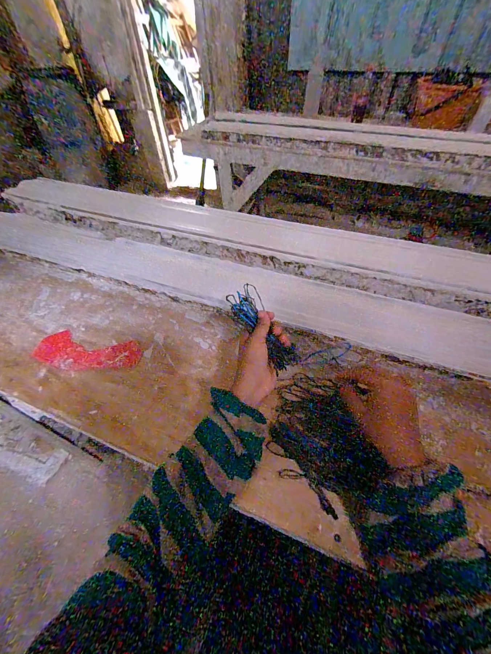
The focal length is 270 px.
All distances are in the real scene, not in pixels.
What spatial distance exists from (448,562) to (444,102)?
1.934m

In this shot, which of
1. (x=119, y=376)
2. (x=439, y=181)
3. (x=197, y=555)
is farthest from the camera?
(x=439, y=181)

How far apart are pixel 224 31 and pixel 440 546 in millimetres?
2800

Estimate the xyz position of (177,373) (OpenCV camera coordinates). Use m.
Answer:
(-0.119, 0.082, 0.472)

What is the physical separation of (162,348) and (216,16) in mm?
2570

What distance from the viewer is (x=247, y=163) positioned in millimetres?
1469

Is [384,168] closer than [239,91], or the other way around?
[384,168]

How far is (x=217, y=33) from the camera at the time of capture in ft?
6.305

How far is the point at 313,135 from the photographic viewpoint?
1288 millimetres

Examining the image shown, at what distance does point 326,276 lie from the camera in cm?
61.6

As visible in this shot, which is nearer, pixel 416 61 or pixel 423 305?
pixel 423 305

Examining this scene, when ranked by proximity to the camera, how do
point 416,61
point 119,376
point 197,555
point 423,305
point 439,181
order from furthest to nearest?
point 416,61 → point 439,181 → point 423,305 → point 119,376 → point 197,555

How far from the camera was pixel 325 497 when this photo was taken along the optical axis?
13.93 inches

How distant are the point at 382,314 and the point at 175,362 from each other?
45.7cm

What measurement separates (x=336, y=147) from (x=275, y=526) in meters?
1.500

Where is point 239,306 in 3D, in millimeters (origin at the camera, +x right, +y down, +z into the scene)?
(-8, -31, 399)

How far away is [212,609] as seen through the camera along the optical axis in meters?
0.288

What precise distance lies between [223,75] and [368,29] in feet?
3.327

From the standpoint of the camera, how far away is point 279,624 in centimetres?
28.9

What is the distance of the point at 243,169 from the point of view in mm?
1503

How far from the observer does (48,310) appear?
1.936 ft

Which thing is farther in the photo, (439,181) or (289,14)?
(289,14)

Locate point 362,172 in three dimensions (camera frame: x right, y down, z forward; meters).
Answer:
(0.561, -0.738, 1.285)
